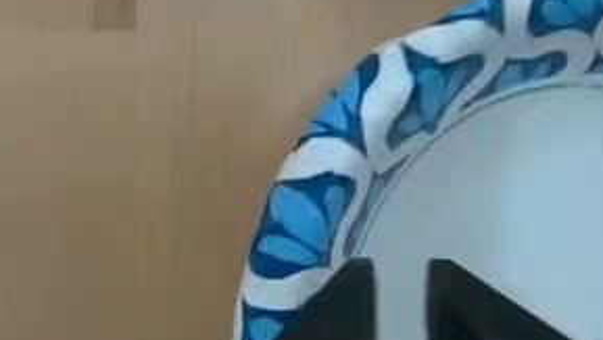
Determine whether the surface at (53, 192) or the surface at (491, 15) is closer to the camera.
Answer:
The surface at (491, 15) is nearer the lens.
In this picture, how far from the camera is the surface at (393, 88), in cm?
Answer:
About 14.0 cm from the camera.
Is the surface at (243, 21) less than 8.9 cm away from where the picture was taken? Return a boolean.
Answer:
False
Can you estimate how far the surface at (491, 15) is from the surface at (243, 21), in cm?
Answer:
Straight line: 6.8 cm.
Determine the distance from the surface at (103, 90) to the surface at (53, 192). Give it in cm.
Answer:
About 2.9 cm, straight-line.
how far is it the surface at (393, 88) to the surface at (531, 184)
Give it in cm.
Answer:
Roughly 6.8 cm.
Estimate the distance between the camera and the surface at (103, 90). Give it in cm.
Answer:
I'd estimate 17.7 cm.
